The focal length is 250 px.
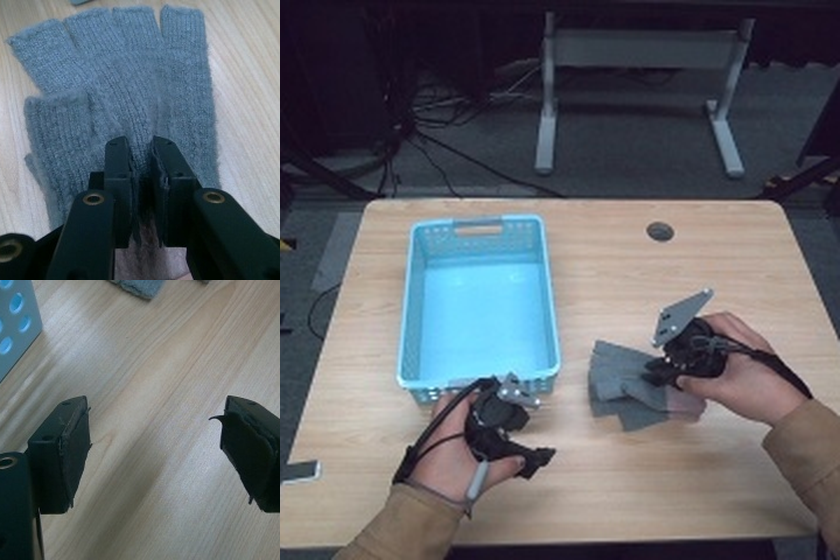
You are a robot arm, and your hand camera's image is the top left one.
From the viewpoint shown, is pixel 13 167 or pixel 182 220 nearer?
pixel 182 220

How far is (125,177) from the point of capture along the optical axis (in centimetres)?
7.7

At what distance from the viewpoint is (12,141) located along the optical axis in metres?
0.16

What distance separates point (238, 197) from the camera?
0.556 ft

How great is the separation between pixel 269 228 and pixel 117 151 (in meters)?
0.13

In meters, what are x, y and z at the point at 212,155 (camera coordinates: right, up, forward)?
(0.044, -0.010, 0.159)

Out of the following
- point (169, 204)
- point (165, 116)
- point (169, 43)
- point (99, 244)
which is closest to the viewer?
point (99, 244)

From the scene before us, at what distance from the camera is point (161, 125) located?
0.482 feet

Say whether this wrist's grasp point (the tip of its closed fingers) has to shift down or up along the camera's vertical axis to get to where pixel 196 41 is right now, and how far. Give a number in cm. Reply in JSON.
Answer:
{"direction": "up", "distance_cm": 7.3}

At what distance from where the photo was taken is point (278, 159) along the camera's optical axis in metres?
0.18

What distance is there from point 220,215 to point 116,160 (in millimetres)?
38

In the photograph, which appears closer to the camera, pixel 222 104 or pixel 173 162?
pixel 173 162

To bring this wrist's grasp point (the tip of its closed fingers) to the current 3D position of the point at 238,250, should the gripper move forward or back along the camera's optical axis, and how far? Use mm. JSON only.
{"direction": "back", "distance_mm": 60}

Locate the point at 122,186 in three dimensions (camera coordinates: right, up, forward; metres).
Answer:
(-0.006, -0.014, 0.076)

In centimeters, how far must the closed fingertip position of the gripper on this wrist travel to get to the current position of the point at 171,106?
5.3

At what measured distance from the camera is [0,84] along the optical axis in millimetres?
164

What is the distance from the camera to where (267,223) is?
0.552 feet

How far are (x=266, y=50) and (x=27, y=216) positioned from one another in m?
0.20

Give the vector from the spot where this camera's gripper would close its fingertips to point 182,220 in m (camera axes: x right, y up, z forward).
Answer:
(0.014, -0.018, -0.035)

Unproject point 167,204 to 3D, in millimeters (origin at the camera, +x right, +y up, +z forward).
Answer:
(8, -20, 78)

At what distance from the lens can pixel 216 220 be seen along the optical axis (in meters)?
0.06

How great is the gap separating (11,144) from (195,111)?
0.389ft

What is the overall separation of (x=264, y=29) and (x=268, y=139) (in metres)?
0.09

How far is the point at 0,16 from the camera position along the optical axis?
0.575 ft

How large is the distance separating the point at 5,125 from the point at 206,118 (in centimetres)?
12.9

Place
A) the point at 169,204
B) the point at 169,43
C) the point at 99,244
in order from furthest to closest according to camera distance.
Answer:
the point at 169,43, the point at 169,204, the point at 99,244

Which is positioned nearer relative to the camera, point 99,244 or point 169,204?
point 99,244
